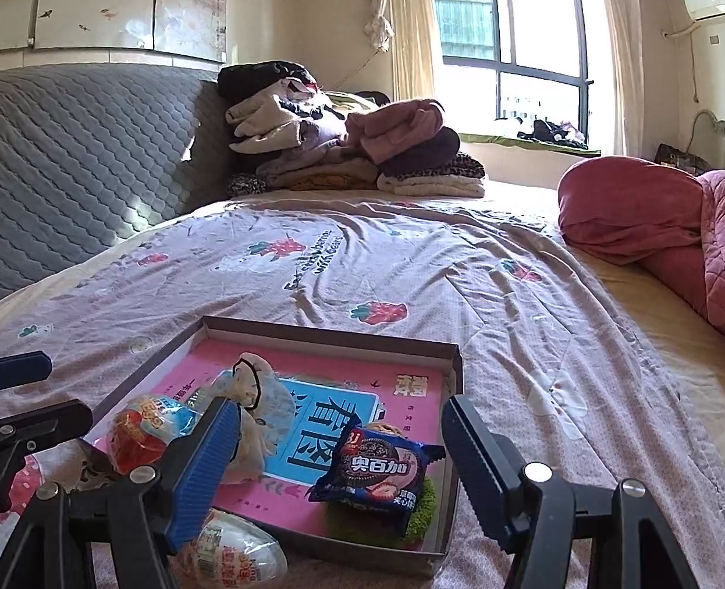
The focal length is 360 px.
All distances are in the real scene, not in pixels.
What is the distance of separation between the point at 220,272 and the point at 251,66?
1.189 metres

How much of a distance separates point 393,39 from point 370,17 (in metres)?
0.283

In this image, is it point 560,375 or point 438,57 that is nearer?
point 560,375

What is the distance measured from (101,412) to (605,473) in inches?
17.33

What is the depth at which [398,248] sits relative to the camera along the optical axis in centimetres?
66.7

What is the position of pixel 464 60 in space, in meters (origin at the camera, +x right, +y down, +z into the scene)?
(0.996, -2.233, 2.790)

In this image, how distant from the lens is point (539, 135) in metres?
2.523

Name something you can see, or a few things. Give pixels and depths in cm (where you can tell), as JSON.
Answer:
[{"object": "grey quilted headboard", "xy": [27, 161]}, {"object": "shallow grey tray", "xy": [335, 335], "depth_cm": 38.0}, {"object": "blue cookie packet", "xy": [381, 469], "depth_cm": 19.7}, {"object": "clear drawstring bag", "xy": [253, 417]}]

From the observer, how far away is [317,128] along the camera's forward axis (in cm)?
126.7

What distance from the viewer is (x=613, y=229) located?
628mm

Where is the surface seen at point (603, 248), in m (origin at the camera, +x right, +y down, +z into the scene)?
(0.527, -0.105, 0.646)

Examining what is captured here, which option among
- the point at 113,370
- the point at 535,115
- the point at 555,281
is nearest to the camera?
the point at 113,370

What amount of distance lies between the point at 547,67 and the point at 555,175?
1.256 m

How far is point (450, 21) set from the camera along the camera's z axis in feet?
8.633

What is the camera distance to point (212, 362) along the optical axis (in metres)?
0.368

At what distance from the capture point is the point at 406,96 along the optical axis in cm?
231.9

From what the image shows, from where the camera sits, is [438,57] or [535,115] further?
[535,115]

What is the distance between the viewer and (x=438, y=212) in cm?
84.5
